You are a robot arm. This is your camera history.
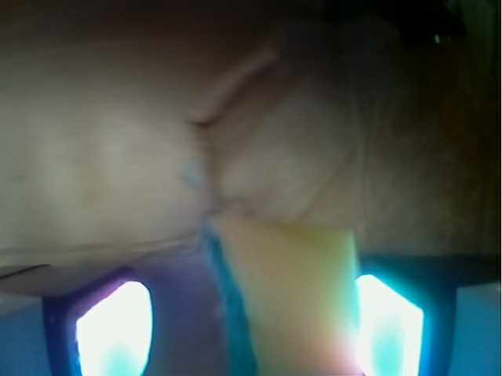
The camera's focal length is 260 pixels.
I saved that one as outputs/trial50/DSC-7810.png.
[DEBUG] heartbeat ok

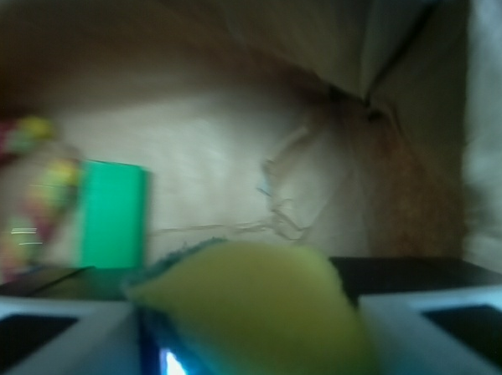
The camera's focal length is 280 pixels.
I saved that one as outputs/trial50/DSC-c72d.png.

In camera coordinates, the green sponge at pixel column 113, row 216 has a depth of 131 millimeters.
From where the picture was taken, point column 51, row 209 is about 127 millimeters away.
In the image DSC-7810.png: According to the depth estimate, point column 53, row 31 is 72 millimeters from the camera.
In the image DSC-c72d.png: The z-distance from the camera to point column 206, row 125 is 149 millimeters.
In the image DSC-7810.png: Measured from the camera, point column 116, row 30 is 74 millimeters away.
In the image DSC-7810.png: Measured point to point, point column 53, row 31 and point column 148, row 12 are 30 millimeters apart.
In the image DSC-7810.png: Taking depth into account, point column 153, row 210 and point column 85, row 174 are 23 millimeters apart.
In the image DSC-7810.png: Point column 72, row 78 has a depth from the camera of 74 millimeters.
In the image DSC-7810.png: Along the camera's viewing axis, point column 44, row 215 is 73 millimeters out.
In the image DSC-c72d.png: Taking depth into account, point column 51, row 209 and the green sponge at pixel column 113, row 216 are 31 millimeters apart.
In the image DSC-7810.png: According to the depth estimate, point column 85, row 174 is 74 millimeters from the camera.
